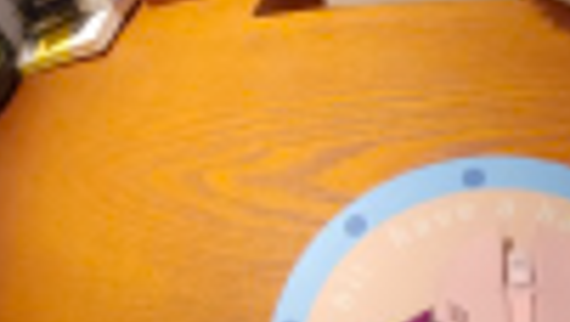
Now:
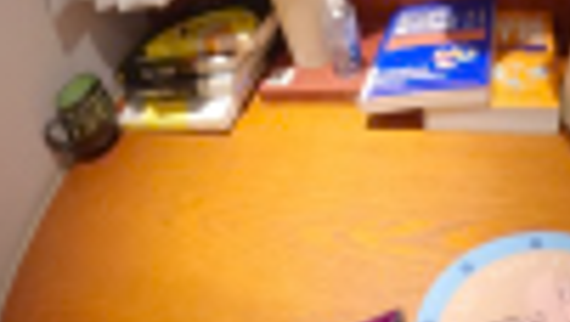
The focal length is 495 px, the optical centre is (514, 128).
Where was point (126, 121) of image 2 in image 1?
[24, 63]
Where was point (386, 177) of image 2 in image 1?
[263, 83]
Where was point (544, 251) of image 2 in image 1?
[487, 192]
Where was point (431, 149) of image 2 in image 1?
[330, 35]
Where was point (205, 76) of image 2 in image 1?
out of view
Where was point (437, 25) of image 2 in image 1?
out of view
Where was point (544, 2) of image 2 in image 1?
out of view
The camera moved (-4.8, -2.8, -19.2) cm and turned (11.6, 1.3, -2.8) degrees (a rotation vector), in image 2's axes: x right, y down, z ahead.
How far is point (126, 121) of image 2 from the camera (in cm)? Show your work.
In image 1: (24, 63)
Lens distortion: too large to triangulate
Depth ~ 53.5 cm
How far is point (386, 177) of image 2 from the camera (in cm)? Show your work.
In image 1: (263, 83)
Lens distortion: too large to triangulate
Depth ~ 49.6 cm
